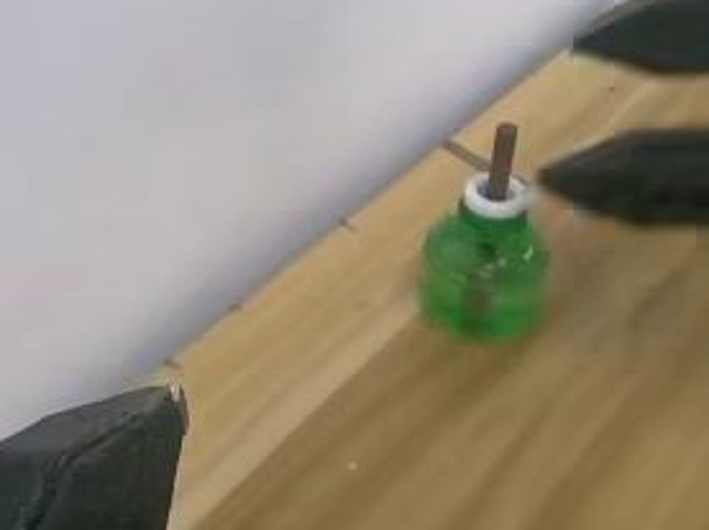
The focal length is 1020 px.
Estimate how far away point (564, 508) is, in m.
0.312
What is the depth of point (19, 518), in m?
0.071
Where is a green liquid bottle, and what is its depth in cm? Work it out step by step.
Position in the image: (482, 254)
Edges: (477, 340), (492, 200)
Apparent size = √((492 - 477)² + (340 - 200)²) = 141 px
Physical size ≈ 5.1 cm
Depth = focal length × physical size / apparent size = 1020 × 5.1 / 141 = 36.9 cm
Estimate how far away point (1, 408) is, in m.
0.288
